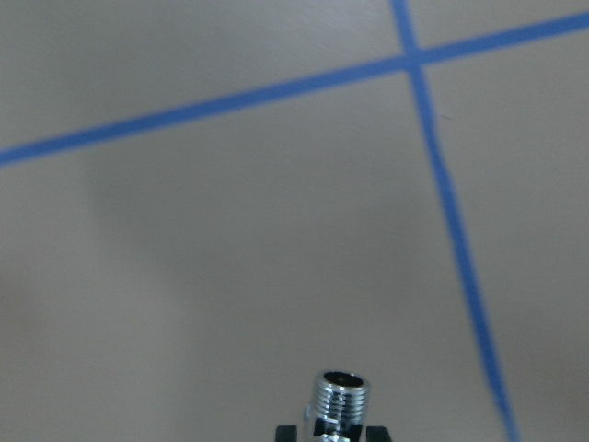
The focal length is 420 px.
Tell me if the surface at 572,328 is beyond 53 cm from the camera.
No.
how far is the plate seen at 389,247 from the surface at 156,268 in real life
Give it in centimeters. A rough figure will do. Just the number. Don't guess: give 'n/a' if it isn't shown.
n/a
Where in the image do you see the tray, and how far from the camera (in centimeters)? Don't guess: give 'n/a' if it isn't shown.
n/a
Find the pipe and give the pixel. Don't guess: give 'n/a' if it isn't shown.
339,404
